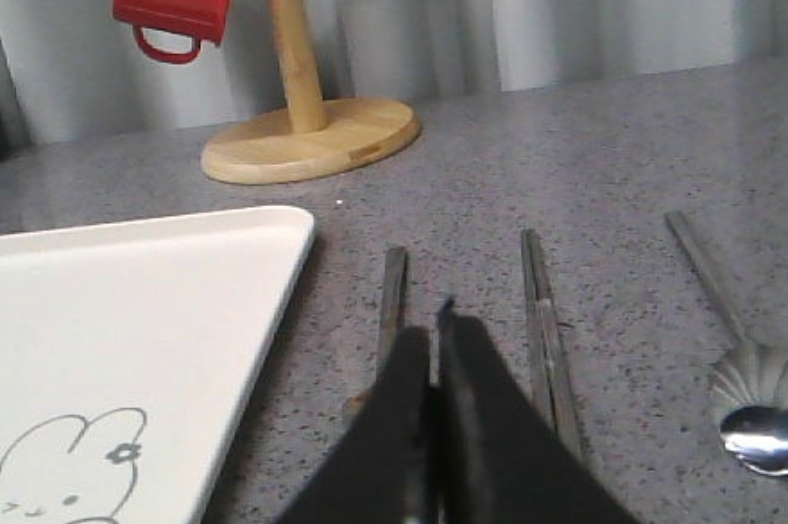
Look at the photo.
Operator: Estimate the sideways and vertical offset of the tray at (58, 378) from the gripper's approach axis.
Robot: Move the gripper 15 cm left and 14 cm down.
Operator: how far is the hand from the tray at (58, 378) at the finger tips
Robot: It measures 29 cm.
